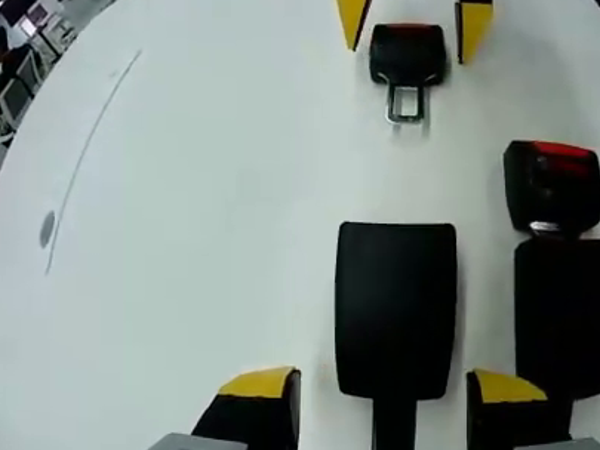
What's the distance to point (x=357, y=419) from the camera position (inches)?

~5.2in

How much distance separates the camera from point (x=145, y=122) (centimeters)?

~25.9cm

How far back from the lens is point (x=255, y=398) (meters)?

~0.087m

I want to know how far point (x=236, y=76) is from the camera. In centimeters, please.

~23.8cm

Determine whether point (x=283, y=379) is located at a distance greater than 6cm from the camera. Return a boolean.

True

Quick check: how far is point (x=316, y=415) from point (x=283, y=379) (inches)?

~2.4in

